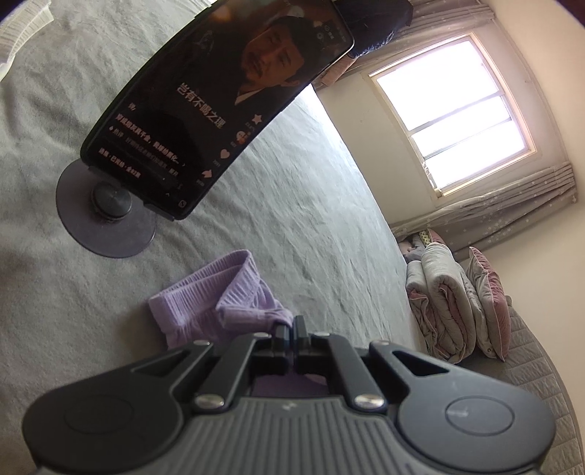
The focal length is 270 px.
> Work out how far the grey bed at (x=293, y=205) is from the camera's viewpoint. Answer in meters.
0.439
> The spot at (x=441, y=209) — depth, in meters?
2.233
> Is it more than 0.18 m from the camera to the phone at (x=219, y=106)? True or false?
false
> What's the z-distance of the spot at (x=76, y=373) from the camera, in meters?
0.098
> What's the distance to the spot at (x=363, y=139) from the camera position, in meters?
2.384
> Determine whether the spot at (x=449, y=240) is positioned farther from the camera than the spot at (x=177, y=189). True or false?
true
